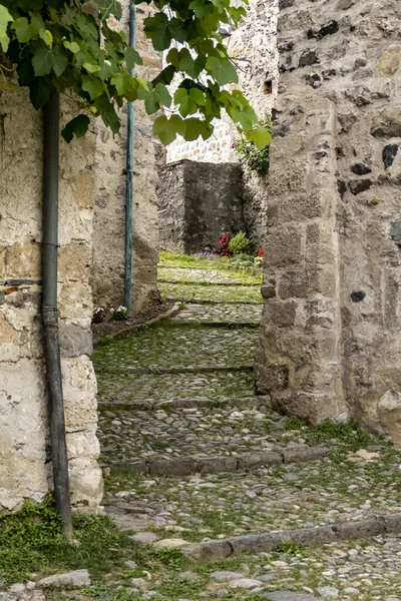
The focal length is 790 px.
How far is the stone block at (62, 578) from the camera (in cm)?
303.1
